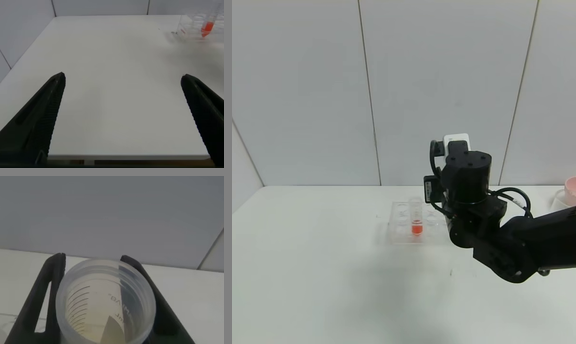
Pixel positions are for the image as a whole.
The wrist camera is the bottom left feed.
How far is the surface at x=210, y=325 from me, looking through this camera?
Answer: 34.7 centimetres
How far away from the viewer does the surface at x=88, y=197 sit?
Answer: 33.0 centimetres
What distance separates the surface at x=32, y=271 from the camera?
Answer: 36.0 centimetres
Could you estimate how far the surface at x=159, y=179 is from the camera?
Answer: 32.0 centimetres
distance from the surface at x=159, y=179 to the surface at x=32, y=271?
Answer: 23.4 centimetres
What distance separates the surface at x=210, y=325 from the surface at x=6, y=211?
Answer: 35.0 centimetres
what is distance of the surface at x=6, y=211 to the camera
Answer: 33.5 centimetres
